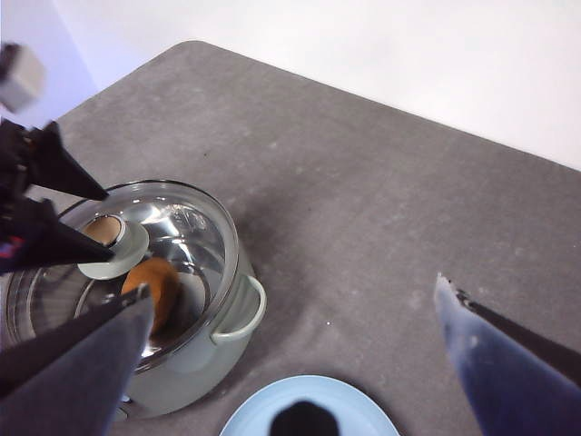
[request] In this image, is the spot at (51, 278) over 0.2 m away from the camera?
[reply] Yes
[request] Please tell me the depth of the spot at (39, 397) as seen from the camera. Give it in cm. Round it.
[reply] 7
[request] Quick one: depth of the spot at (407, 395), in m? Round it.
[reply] 0.45
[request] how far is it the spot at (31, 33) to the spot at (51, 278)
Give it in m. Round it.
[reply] 1.10
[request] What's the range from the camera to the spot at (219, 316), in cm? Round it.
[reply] 39
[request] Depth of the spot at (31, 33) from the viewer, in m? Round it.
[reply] 1.21
